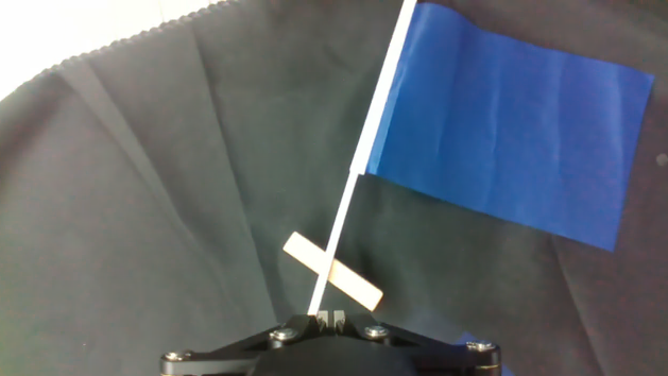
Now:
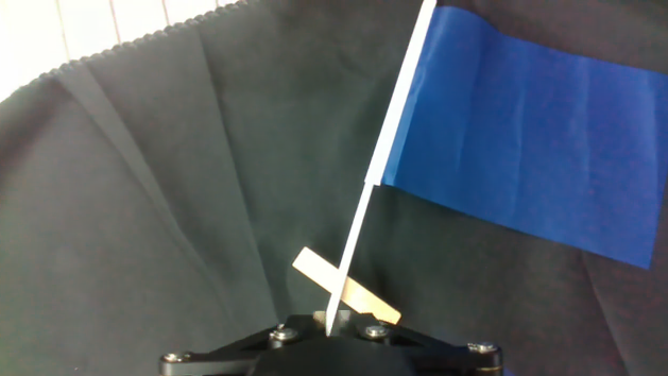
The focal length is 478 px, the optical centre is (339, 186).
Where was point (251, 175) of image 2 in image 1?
[243, 166]
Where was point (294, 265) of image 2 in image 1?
[285, 248]
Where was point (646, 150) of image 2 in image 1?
[613, 140]
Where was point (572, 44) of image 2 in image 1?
[546, 40]
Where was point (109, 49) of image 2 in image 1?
[108, 45]
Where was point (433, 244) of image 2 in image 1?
[414, 229]
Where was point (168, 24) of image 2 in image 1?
[163, 21]
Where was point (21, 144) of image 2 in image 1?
[26, 137]
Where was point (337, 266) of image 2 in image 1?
[324, 249]
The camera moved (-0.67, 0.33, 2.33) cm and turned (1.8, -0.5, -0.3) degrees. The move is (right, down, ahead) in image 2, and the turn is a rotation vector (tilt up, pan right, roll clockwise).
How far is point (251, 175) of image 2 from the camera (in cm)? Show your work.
Same point in image 1: (243, 166)
Lens distortion: small
With the camera's turn undone = (243, 166) rotated by (-1.8, 0.5, 0.3) degrees = (247, 181)
Shift in y = 181 - 175 = 6 px, too small to triangulate
Depth ≈ 34.1 cm
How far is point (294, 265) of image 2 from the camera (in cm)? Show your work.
Same point in image 1: (285, 248)
Lens distortion: small
With the camera's turn undone = (285, 248) rotated by (-1.8, 0.5, 0.3) degrees = (289, 263)
Shift in x = 289 - 294 = -5 px, too small to triangulate
Depth ≈ 31.6 cm
